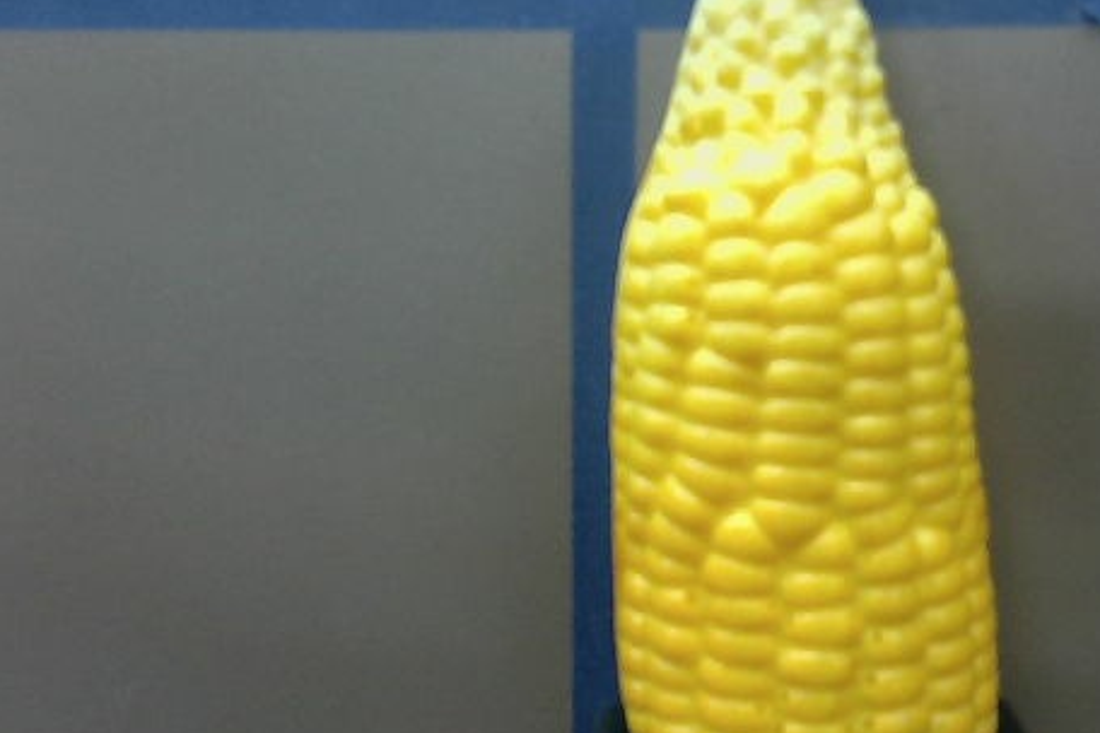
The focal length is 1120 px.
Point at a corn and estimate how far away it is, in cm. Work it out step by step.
Pixel: (809, 657)
Edge pixels: (613, 416), (970, 410)
Apparent span = √((970 − 613)² + (416 − 410)²) = 357 px
True span ≈ 3.8 cm
Distance = focal length × true span / apparent span = 1120 × 3.8 / 357 = 11.9 cm
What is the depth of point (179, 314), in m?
0.20
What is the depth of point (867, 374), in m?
0.11
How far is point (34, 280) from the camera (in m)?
0.21
